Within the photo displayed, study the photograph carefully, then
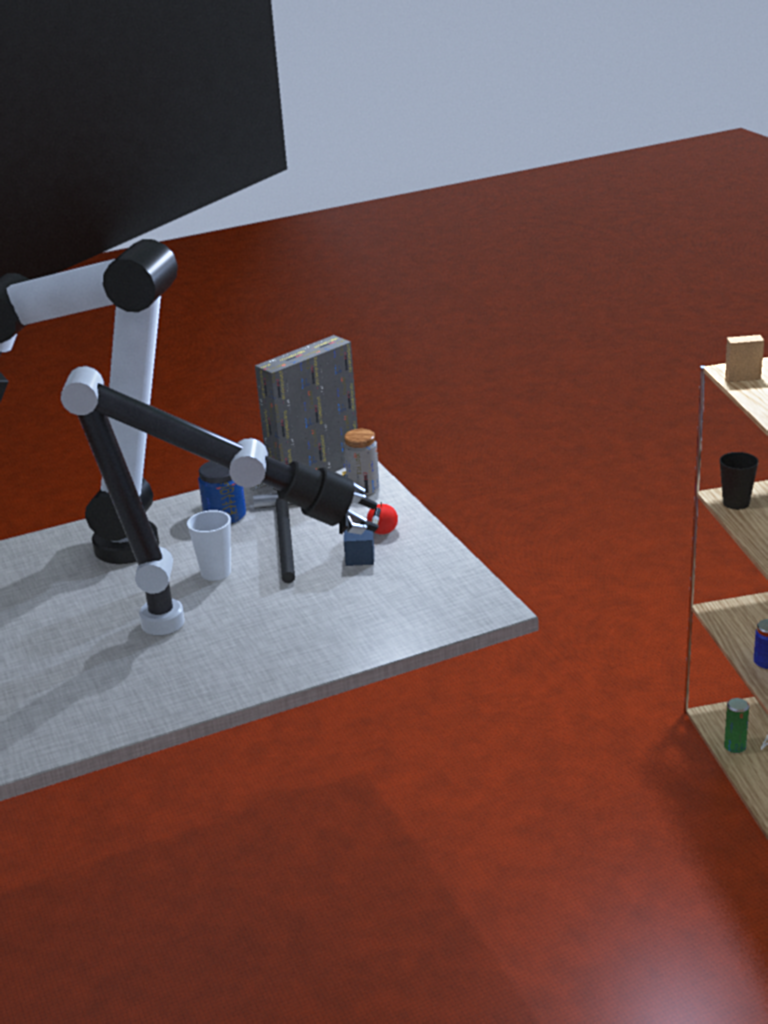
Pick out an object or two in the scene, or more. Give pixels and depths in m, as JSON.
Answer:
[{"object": "box", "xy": [308, 403], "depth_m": 2.860}, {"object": "jar", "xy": [221, 491], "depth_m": 2.765}]

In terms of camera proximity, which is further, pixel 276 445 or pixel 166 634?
pixel 276 445

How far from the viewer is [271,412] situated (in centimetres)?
282.2

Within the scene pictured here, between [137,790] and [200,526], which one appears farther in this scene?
[137,790]

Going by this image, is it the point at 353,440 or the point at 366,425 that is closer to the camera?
the point at 353,440

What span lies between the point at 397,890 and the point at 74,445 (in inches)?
102.76

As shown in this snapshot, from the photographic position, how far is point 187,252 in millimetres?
7079

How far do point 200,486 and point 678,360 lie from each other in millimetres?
3225

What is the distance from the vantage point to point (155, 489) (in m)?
4.922

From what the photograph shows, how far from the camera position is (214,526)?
264.4cm

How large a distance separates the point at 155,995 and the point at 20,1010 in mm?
277

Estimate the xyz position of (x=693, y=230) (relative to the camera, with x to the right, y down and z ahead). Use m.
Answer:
(1.484, -1.349, 6.898)

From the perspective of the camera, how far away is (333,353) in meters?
2.860

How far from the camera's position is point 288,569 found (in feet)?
8.532

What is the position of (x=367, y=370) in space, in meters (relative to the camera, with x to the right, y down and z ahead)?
(-0.065, -0.559, 5.689)

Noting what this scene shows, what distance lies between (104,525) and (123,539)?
0.049 metres

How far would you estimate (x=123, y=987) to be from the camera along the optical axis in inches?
117.90

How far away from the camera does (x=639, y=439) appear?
197.77 inches
